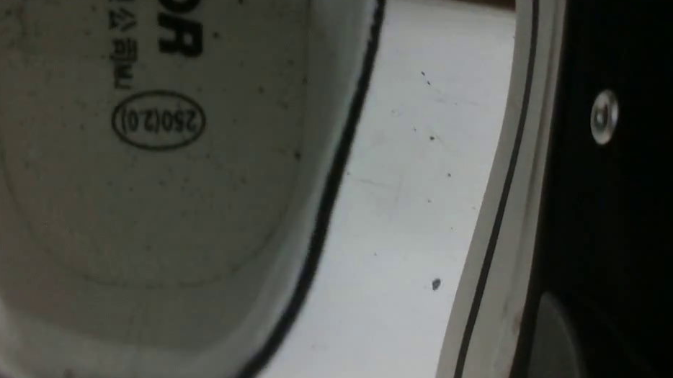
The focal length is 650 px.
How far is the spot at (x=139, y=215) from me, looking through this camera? 12.5 cm
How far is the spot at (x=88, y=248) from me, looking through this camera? 12.2 cm
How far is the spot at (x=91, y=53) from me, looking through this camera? 12.2 cm
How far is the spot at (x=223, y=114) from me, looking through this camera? 12.9 cm
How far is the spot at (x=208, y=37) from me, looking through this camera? 12.7 cm
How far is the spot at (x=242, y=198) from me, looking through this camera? 12.9 cm
